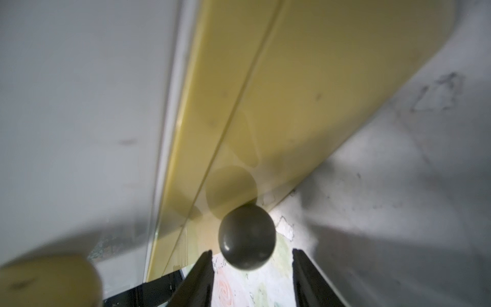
Operator: you need to point at the knob at pixel (247, 237) - up or down in your camera picture?
A: down
B: up
Robot: B: up
